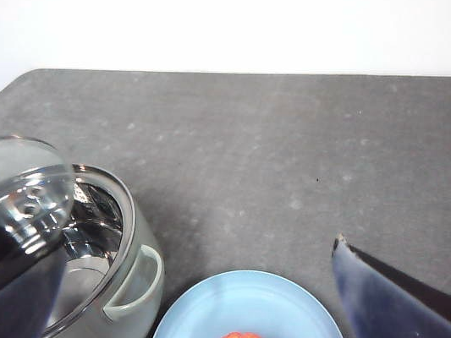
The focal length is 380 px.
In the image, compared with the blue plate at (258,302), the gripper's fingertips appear higher.
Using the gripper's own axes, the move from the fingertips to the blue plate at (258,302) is 6.7 cm to the right, 22.1 cm down and 23.8 cm forward.
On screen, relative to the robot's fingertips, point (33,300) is lower.
